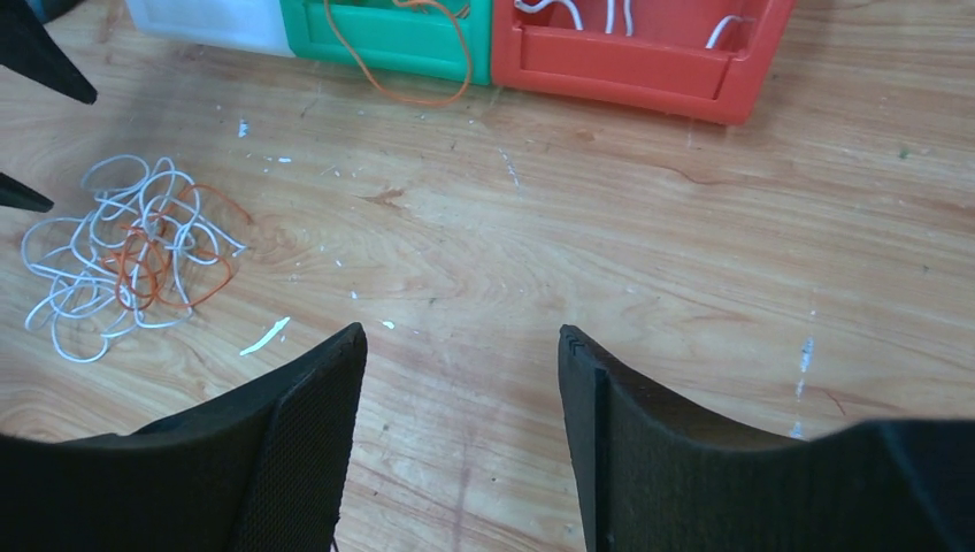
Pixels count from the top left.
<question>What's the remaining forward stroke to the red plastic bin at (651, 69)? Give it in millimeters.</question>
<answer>127mm</answer>
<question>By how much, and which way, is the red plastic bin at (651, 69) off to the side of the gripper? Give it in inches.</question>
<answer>3.1in right</answer>
